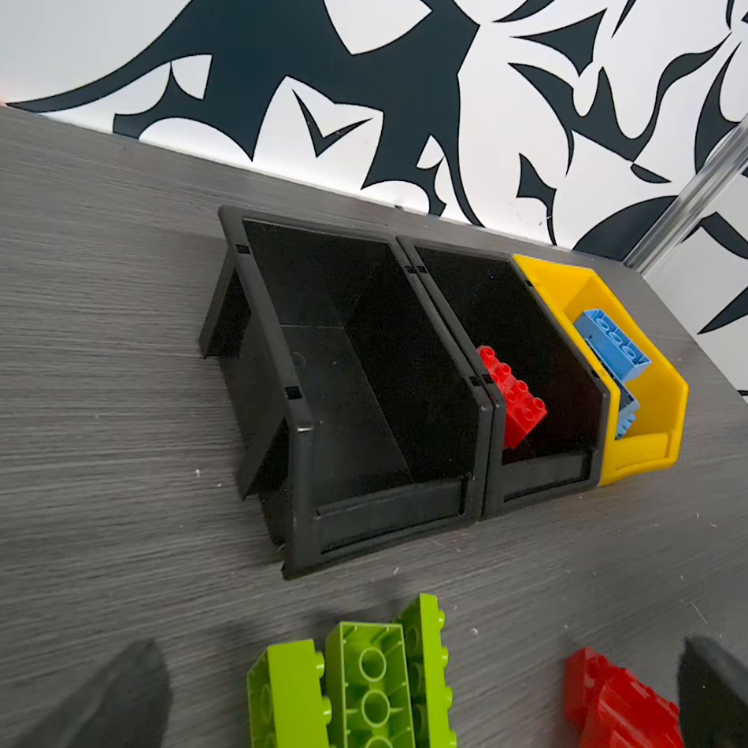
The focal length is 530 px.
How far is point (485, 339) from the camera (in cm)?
43.7
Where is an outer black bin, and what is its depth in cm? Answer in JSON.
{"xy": [363, 406], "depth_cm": 35.9}
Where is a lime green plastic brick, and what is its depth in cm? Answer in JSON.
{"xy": [368, 665], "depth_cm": 23.5}
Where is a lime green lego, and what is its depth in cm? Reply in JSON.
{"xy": [421, 620], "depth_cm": 24.6}
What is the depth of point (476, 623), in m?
0.297
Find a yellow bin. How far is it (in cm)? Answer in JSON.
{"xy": [573, 291], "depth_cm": 50.1}
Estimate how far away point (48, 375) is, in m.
0.268
